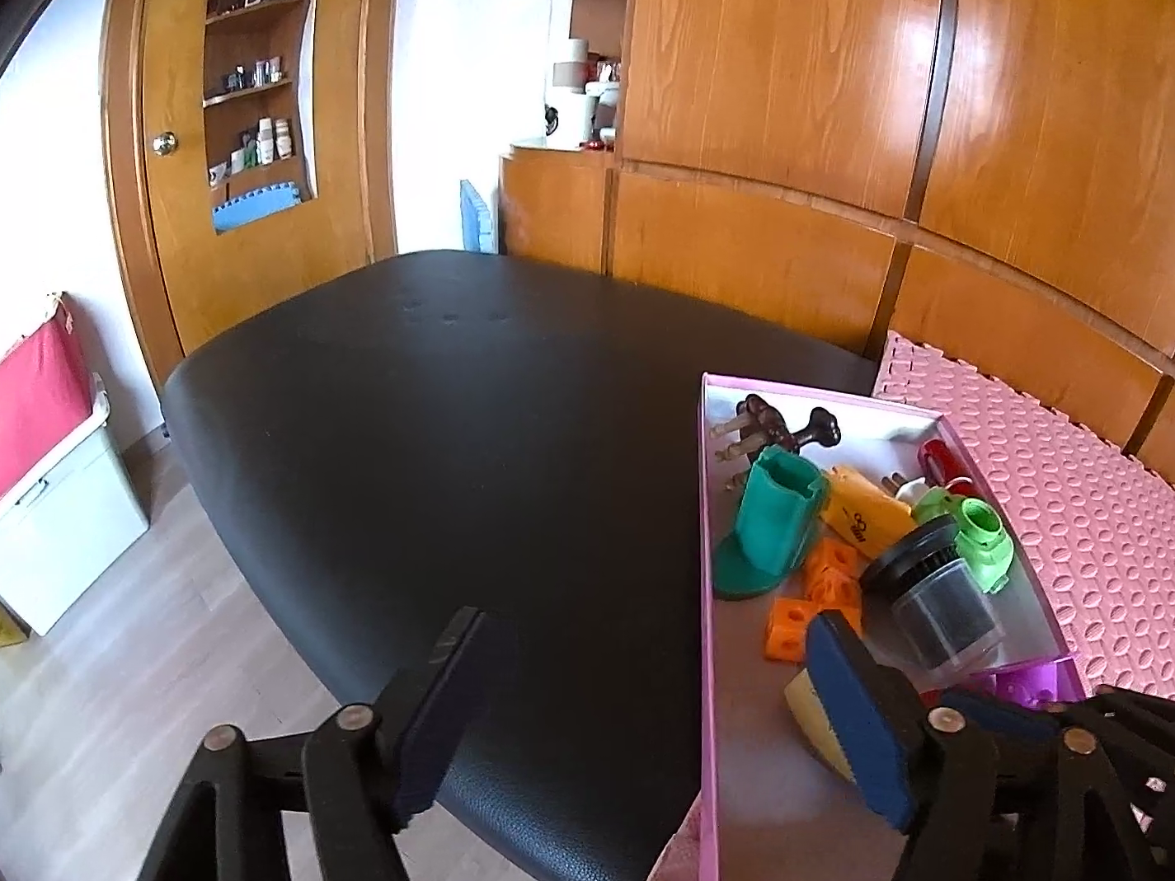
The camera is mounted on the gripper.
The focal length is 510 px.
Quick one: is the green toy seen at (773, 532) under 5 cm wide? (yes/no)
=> yes
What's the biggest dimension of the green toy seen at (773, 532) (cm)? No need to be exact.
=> 7 cm
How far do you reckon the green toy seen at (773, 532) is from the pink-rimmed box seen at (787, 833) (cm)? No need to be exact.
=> 13 cm
